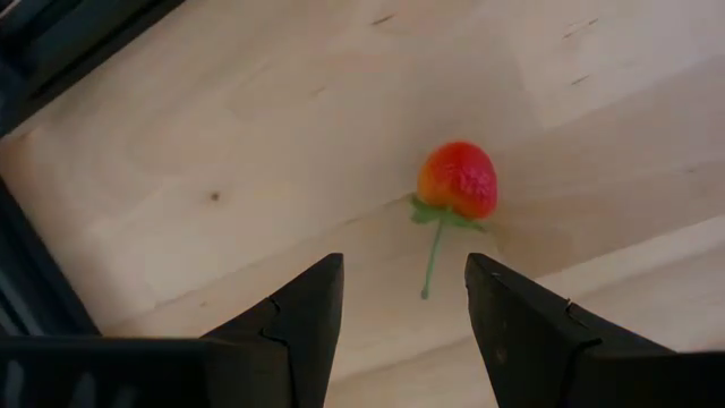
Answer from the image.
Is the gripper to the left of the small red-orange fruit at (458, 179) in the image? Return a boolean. true
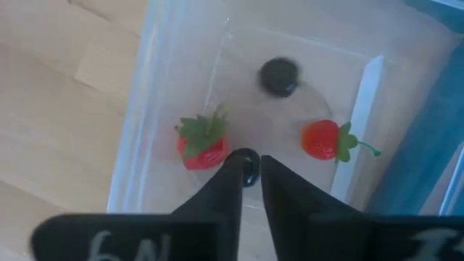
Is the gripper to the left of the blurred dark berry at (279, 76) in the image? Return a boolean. true
